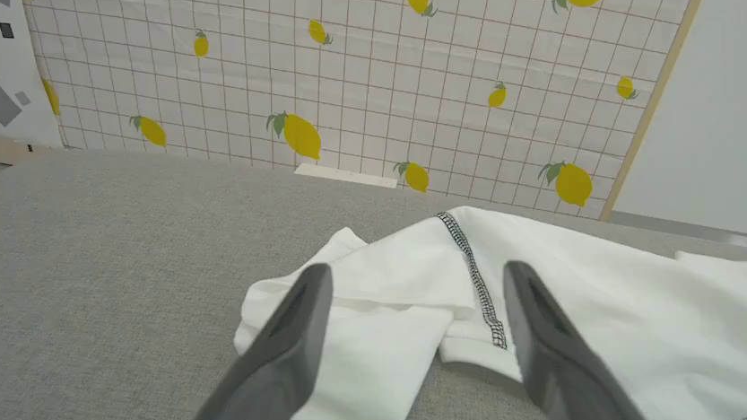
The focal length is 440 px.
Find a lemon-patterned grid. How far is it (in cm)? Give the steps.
Position in the image: (389, 74)
Edge pixels: (26, 5), (651, 91)
Apparent size = √((651 - 26)² + (91 - 5)²) = 631 px
Real size ≈ 125.1 cm
Distance = focal length × real size / apparent size = 440 × 125.1 / 631 = 87.2 cm
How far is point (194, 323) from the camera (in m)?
0.26
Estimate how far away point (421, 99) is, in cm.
89.4
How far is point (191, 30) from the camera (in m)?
0.87
